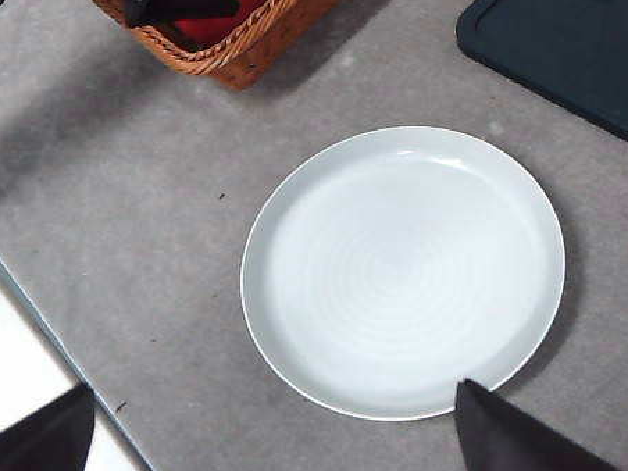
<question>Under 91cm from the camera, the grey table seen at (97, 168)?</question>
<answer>Yes</answer>
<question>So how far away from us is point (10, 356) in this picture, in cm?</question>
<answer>It's roughly 43.2cm from the lens.</answer>
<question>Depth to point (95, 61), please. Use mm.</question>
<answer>The camera is 551mm from point (95, 61).</answer>
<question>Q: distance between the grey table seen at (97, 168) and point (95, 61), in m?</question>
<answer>The distance is about 0.119m.</answer>
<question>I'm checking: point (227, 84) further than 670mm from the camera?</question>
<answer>No</answer>
